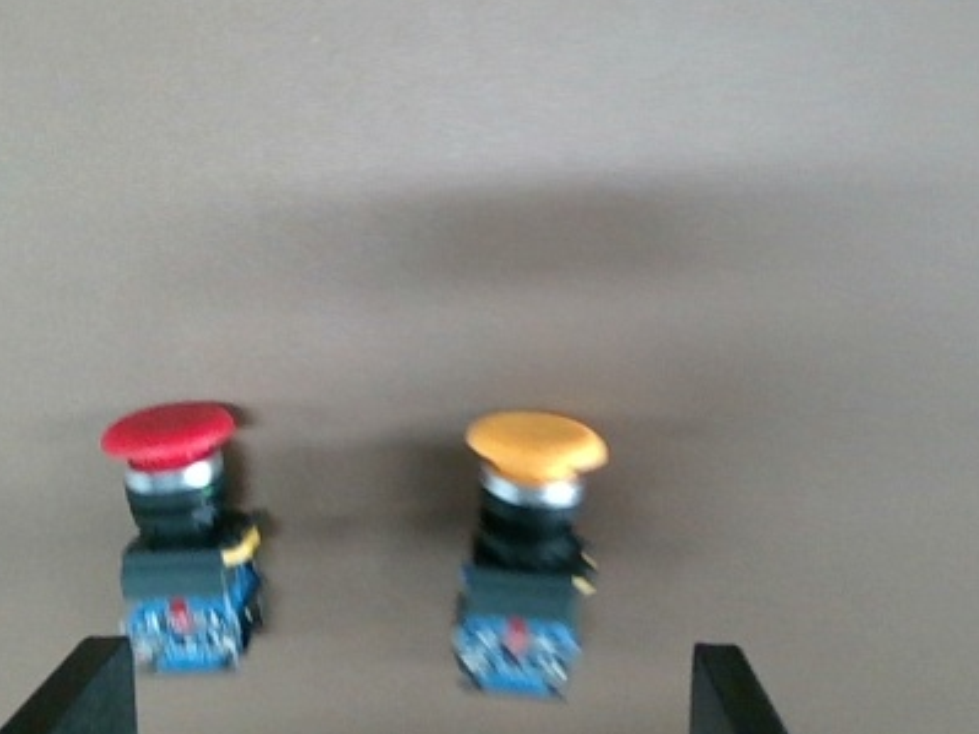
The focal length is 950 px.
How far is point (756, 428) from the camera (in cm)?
29.5
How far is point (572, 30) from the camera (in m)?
0.278
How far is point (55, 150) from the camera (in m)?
0.293
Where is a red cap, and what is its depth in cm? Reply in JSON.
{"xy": [175, 435], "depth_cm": 28.0}
